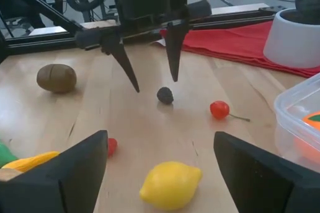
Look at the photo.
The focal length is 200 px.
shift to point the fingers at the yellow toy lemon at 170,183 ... right by 1 cm, down by 7 cm
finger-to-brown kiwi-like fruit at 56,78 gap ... 29 cm
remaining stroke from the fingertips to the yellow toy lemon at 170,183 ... 5 cm
